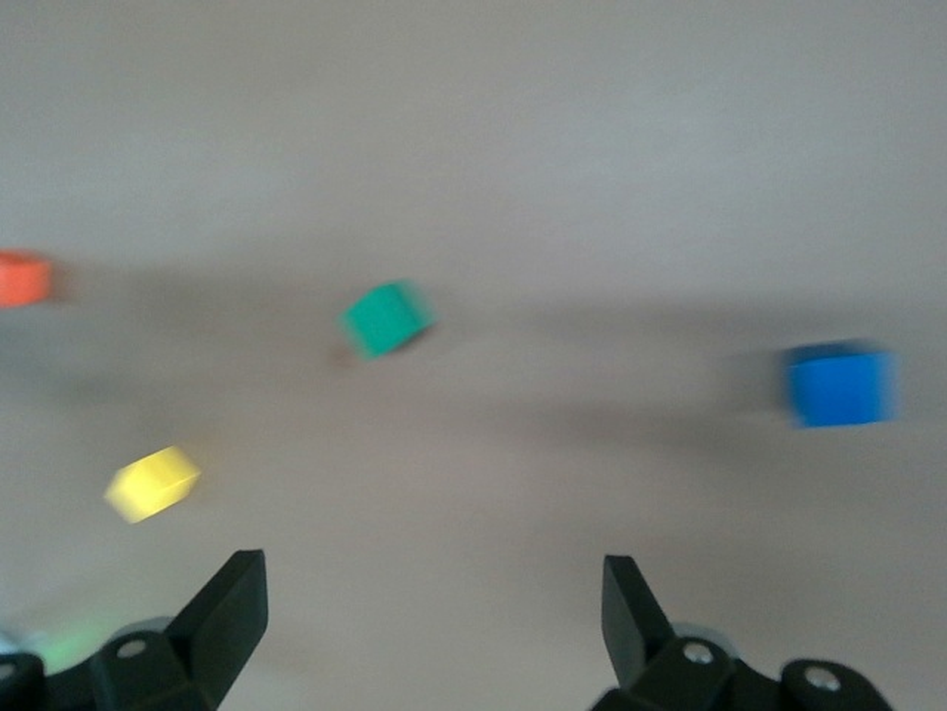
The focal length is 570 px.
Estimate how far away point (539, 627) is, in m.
0.568
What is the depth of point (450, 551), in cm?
58.2
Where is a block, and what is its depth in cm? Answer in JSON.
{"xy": [392, 314], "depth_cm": 49.2}
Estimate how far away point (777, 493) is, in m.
0.468
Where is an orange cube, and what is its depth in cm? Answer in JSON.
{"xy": [24, 270], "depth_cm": 66.6}
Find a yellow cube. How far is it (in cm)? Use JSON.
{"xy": [159, 480], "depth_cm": 65.2}
